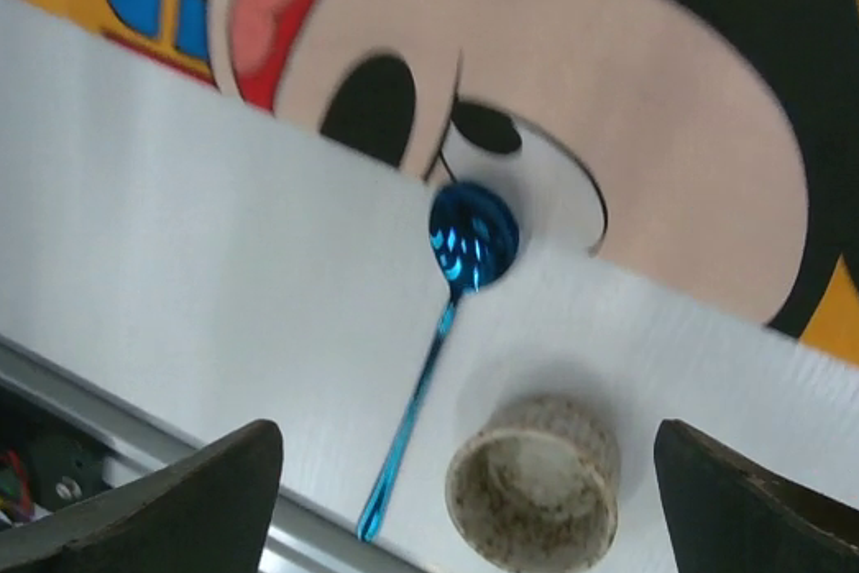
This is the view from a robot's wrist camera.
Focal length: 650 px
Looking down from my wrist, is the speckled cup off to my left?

no

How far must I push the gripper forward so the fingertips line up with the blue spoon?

Moving straight along its axis, the tool tip reaches the level of the blue spoon after 0.114 m.

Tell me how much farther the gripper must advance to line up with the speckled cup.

Depth-wise, along the approach, the speckled cup lies in front of the fingers by 0.060 m.

